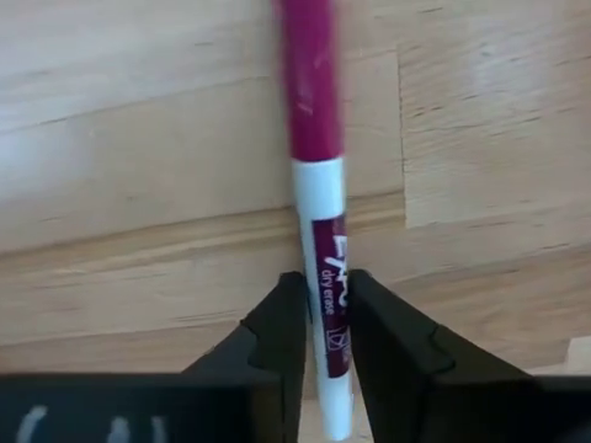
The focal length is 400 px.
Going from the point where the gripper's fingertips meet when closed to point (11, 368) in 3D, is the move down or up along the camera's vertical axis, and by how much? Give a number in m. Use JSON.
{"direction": "down", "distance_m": 0.020}

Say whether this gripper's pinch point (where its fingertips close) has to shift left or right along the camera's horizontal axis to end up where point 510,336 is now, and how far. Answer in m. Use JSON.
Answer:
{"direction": "right", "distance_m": 0.037}

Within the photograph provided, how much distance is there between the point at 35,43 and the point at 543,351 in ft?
0.380

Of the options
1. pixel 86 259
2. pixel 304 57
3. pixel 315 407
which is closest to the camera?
pixel 304 57

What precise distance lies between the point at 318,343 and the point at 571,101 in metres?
0.066

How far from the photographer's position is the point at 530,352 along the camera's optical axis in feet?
0.292

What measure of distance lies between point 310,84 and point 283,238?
0.102 feet

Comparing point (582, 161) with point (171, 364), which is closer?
point (582, 161)

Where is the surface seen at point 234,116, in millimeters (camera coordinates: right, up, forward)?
(-10, 18, 68)

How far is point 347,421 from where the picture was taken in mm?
101

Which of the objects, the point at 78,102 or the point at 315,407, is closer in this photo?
the point at 78,102

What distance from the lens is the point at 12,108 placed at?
0.227 feet

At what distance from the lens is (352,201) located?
0.241 feet

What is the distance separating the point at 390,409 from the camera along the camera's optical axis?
0.073m

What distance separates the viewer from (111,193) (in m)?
0.076

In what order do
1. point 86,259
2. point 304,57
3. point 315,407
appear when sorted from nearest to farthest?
point 304,57, point 86,259, point 315,407

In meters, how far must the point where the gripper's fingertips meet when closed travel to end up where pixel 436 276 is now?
0.036

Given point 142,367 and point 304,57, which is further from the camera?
point 142,367

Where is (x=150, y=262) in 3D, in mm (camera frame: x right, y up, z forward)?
(-31, -9, 84)

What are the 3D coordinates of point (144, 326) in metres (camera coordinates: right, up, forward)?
(-0.036, -0.025, 0.094)

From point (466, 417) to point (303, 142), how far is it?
1.83 inches

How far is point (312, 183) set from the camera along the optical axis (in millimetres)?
70

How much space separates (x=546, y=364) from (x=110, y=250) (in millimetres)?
101

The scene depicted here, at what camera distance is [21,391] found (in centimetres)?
3.4

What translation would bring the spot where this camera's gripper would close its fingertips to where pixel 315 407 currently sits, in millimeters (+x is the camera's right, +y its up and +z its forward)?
(-5, -32, 2)

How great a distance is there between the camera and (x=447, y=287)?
0.081 m
